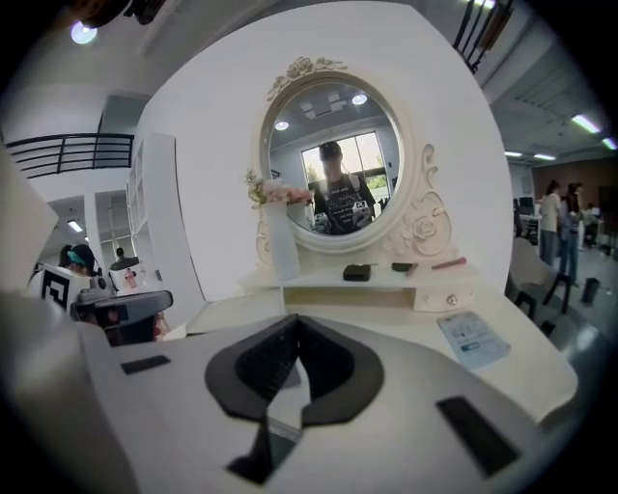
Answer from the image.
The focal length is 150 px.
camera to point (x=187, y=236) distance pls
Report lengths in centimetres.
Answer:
86.7 cm
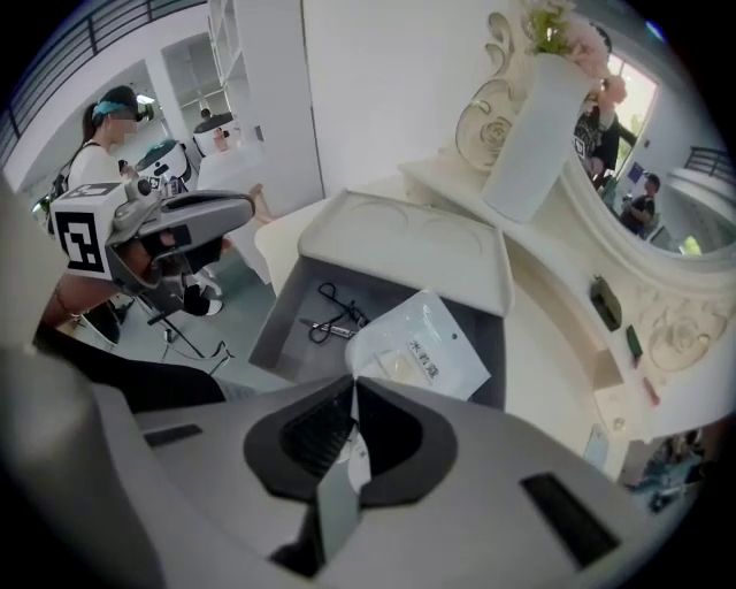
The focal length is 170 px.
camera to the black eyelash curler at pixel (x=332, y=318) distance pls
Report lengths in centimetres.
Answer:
21.3 cm
